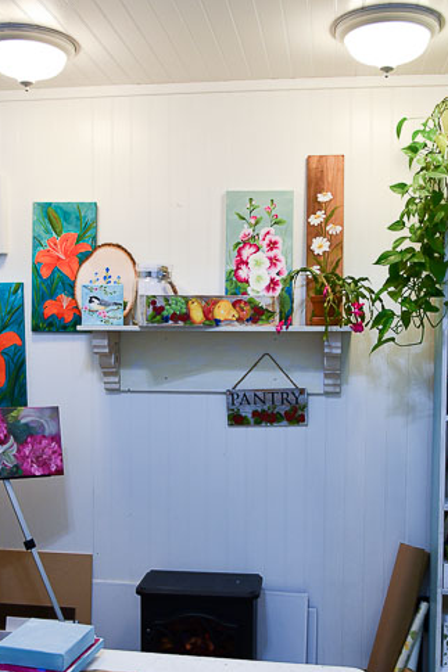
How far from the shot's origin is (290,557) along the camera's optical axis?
303 centimetres

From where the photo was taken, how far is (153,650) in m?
2.80

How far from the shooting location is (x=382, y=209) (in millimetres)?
3006

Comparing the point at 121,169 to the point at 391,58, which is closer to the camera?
the point at 391,58

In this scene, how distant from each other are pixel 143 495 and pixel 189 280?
95cm

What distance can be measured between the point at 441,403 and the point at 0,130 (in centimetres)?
220

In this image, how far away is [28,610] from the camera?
10.6 ft

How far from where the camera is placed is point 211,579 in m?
2.95

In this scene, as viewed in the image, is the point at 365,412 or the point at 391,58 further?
the point at 365,412

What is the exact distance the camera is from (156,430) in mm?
3139

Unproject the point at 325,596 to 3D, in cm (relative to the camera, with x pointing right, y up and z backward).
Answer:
(43, -110, -302)

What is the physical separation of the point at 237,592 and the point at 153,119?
1.99 metres

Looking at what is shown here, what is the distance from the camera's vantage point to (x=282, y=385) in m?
3.06

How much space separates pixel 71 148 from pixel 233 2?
112cm

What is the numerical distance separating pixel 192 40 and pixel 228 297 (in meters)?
0.93

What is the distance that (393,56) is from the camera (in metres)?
2.52

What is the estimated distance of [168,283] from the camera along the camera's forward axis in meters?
2.97

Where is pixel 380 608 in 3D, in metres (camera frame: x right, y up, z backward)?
(0.66, -1.14, -2.98)

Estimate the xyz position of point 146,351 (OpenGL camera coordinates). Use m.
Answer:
(-0.33, -0.07, -3.14)

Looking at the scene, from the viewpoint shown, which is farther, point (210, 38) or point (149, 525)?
point (149, 525)

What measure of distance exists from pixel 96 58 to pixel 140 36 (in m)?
0.29
